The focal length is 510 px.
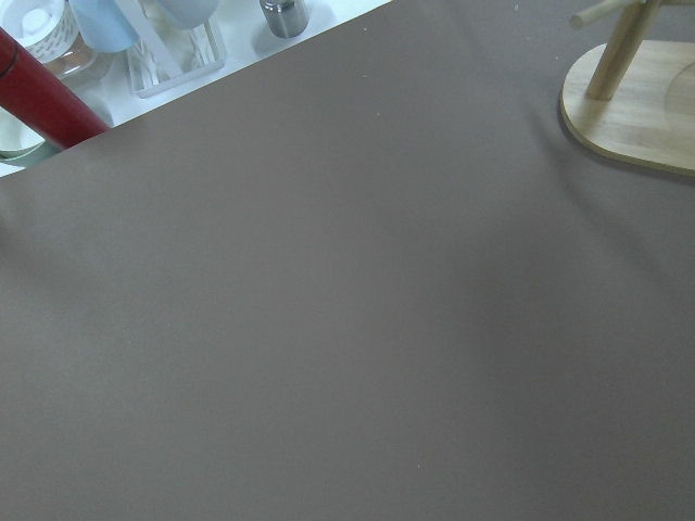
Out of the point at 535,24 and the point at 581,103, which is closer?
the point at 581,103

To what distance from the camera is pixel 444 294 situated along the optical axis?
45.4 cm

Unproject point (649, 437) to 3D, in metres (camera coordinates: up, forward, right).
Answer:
(-0.137, 0.394, 0.236)

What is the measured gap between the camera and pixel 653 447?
15.42 inches

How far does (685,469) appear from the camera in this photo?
384mm

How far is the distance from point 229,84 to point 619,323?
462 millimetres

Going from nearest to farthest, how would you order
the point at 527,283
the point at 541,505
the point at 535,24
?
1. the point at 541,505
2. the point at 527,283
3. the point at 535,24

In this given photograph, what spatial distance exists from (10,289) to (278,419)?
32.6 centimetres

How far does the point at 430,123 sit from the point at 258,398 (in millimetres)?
315

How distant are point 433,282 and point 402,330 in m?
0.052

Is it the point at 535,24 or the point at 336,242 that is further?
the point at 535,24

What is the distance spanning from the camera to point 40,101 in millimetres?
559

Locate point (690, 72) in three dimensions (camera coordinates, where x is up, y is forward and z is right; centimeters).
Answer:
(18.1, 47.4, 32.3)

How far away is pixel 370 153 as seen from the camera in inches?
20.10

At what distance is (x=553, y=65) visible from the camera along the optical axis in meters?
0.508

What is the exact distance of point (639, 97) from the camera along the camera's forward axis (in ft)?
1.555

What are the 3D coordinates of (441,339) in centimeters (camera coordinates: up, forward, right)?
(-6.7, 44.3, 8.2)

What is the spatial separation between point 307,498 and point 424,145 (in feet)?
1.123

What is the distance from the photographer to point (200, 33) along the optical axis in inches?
28.41

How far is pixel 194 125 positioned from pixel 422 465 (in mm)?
417

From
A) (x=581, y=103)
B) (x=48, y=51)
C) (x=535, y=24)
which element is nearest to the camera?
(x=581, y=103)

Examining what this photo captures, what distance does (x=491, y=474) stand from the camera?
0.404m
